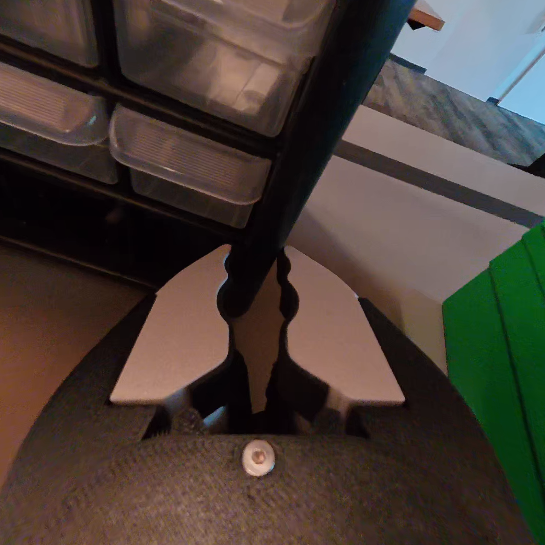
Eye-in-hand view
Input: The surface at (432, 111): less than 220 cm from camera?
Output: No
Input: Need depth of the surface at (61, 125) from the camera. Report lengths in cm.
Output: 8.6 cm
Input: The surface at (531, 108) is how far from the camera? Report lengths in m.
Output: 3.890 m
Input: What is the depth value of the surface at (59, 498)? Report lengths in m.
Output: 0.043 m
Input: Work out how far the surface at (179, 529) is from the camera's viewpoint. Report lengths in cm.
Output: 4.2 cm
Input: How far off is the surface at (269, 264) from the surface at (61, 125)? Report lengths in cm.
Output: 8.9 cm
